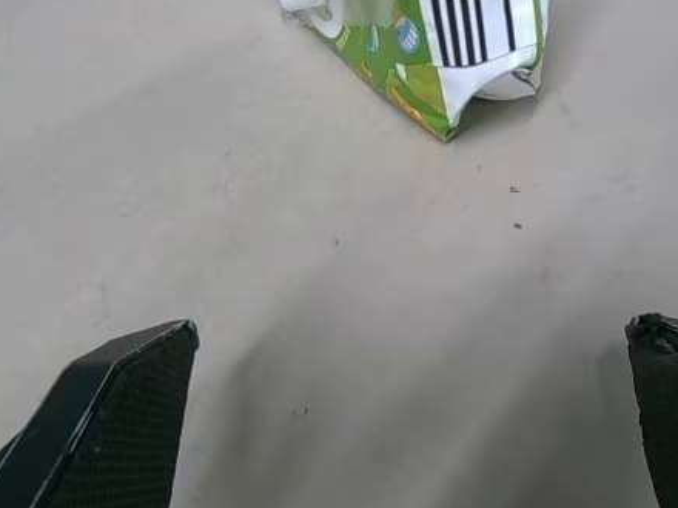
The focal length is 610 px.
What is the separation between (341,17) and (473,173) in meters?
0.057

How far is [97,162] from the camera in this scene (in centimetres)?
17.1

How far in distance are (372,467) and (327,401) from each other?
1.6cm

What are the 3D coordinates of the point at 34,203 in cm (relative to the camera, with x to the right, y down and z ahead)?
(-8.1, -1.3, 16.3)

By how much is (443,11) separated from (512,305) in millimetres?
64

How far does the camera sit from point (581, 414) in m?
0.103

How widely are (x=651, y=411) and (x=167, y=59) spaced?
17.6 centimetres

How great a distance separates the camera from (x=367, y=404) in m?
0.112

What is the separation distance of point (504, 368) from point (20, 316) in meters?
0.107

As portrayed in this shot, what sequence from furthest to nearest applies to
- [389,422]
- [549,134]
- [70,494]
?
1. [549,134]
2. [389,422]
3. [70,494]

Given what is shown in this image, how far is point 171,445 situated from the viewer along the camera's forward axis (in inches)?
3.39

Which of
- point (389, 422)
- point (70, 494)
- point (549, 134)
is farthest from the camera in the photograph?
point (549, 134)

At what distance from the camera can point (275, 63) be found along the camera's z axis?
0.190 metres

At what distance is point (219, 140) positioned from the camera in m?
0.169

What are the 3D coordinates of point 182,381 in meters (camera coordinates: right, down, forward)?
(-0.025, 0.020, 0.095)

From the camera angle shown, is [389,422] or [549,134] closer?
[389,422]

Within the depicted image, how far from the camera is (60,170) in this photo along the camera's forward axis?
0.562 feet

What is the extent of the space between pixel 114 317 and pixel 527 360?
8.7cm

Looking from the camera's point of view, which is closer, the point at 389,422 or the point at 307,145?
the point at 389,422

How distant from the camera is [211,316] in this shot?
5.13 inches

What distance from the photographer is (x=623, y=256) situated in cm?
12.4

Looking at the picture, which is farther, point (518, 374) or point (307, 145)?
point (307, 145)

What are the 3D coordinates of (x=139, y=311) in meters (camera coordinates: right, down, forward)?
(-0.044, 0.013, 0.134)
